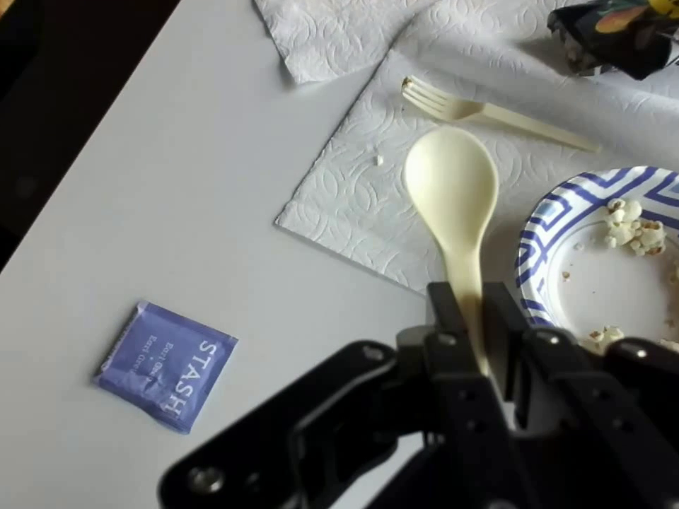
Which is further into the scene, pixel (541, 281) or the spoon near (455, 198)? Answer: pixel (541, 281)
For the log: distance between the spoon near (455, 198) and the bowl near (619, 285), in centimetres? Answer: 20.5
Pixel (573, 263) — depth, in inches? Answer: 13.1
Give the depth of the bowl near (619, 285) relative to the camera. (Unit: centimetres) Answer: 32.3
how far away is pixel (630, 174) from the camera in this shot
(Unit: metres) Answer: 0.314
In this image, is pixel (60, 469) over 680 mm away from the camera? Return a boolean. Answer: False
